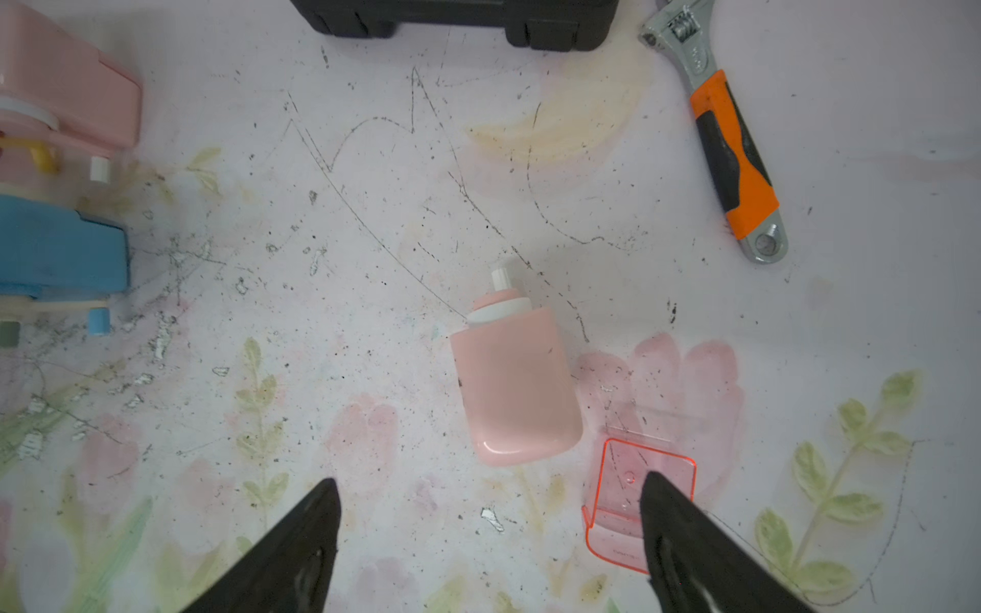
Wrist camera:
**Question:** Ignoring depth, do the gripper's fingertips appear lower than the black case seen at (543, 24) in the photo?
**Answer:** Yes.

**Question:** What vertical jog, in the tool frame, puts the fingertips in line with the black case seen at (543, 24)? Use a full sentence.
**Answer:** The TCP, moving up or down in gripper coordinates to center on the black case seen at (543, 24), needs to go 13.8 cm up.

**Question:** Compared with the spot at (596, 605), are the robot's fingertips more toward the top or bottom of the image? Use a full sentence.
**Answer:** The robot's fingertips are closer to the top edge than the spot at (596, 605).

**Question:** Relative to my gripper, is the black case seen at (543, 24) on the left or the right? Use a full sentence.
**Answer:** Relative to the gripper, the black case seen at (543, 24) is on the right.

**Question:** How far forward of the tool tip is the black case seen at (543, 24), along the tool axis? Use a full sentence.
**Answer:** The along-axis distance from the fingertips to the black case seen at (543, 24) works out to 21.4 cm.

